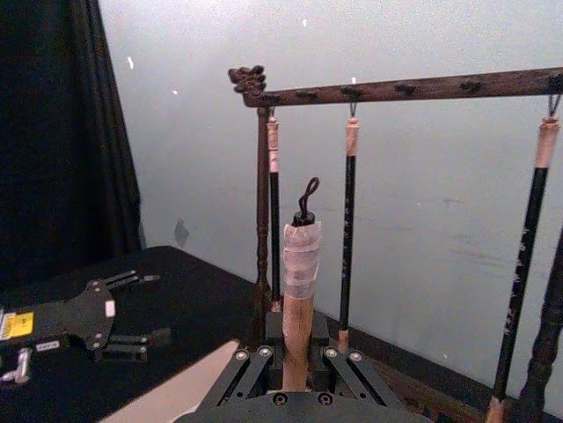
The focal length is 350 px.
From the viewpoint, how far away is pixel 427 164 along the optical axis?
1.343ft

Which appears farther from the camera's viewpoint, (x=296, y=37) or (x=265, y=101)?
(x=296, y=37)

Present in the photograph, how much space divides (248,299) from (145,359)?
29.8 cm

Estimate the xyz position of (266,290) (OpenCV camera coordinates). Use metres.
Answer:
(-0.014, 0.087, 0.384)

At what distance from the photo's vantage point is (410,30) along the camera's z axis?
38.8cm

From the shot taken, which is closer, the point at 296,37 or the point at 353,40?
the point at 353,40

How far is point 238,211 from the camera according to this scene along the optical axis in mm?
677

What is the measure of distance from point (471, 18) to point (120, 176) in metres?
0.847

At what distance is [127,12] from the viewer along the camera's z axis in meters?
0.776

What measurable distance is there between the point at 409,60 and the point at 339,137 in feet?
0.426

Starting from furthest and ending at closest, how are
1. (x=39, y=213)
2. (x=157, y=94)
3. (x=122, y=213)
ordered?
(x=122, y=213) → (x=39, y=213) → (x=157, y=94)

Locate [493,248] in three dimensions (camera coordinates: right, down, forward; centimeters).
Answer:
(23.7, 4.0, 38.2)

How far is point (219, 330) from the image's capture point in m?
0.537

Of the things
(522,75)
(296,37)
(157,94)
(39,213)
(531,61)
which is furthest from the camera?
(39,213)

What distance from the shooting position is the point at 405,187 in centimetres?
43.4

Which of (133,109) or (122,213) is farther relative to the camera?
(122,213)

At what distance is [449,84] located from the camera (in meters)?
0.214

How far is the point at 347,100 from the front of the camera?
0.875ft

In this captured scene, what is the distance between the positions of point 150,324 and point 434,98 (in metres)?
0.522

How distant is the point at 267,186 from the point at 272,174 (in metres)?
0.023

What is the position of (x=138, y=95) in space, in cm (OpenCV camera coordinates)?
(-34.0, -28.0, 83.1)

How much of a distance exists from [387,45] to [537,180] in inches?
11.18

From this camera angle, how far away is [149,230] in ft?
3.171
